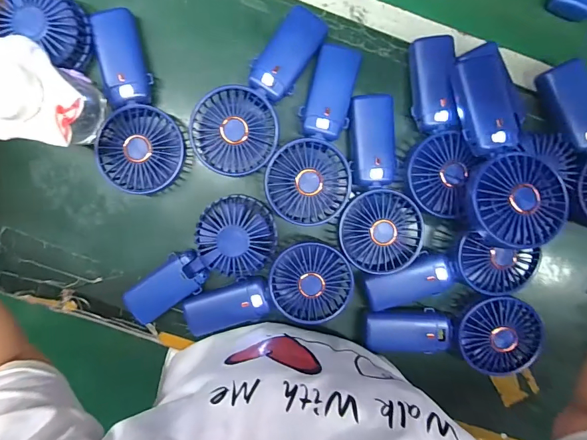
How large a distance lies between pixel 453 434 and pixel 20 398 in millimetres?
319

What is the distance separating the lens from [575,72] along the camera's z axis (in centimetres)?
41.7

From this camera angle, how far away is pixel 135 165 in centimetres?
37.6

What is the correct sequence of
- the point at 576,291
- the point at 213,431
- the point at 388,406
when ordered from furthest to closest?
the point at 576,291
the point at 388,406
the point at 213,431

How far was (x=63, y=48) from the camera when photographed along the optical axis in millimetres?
357

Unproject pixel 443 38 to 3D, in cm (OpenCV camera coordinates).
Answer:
(15.1, -18.4, 41.0)

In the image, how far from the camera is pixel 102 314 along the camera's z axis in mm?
431

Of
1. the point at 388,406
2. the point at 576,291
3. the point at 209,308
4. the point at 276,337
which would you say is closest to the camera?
the point at 388,406

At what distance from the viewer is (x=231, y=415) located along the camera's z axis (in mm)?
257

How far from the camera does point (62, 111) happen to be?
285 millimetres

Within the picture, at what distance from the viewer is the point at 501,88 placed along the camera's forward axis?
394 millimetres

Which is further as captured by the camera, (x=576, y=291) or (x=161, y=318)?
(x=576, y=291)

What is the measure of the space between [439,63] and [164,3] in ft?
0.948

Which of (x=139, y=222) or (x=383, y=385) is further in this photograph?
(x=139, y=222)

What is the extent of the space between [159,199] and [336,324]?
252 millimetres

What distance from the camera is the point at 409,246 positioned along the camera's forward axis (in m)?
0.427

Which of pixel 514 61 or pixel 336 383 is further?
pixel 514 61

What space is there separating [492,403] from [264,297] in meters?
0.316

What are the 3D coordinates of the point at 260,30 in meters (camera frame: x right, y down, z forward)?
(-0.035, -0.200, 0.408)

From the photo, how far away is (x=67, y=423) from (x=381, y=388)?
233mm

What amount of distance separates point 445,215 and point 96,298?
39.1 cm

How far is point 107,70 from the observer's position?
374 mm

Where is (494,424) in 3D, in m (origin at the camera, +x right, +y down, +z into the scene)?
(0.243, 0.249, 0.498)
